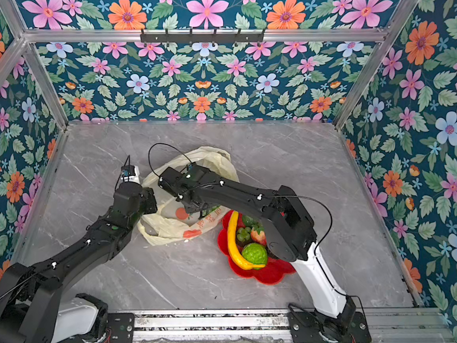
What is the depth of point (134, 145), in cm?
116.2
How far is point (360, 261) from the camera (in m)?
0.874
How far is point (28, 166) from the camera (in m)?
1.030
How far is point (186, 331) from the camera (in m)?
0.766
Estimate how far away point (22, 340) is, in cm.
41.0
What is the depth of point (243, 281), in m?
0.829
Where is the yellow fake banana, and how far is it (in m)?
(238, 257), 0.819 m
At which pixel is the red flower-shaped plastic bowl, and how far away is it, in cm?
(275, 270), 82.7 cm
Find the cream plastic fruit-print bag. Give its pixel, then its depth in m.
(171, 224), 0.880 m
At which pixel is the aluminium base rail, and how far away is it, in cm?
(233, 326), 76.8 cm
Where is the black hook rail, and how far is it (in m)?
(190, 38), 0.939 m
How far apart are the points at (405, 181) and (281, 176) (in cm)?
37.4
